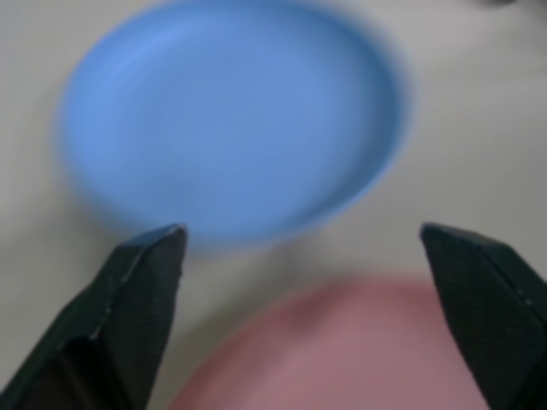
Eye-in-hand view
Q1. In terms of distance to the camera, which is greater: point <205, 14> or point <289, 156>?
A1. Point <205, 14>.

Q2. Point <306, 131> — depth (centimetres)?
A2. 19.2 cm.

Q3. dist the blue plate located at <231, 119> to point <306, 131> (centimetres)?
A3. 4.5 cm.

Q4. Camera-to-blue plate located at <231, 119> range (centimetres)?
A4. 20.1 cm.

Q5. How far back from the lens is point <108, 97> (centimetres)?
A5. 20.5 cm.

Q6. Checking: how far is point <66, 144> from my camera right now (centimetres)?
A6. 17.8 cm.

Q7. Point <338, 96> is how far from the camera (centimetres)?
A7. 20.1 cm.

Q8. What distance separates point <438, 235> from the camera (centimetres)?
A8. 9.3 cm.

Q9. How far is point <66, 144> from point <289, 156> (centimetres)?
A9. 11.8 cm.

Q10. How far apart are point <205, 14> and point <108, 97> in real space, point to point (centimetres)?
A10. 9.1 cm.

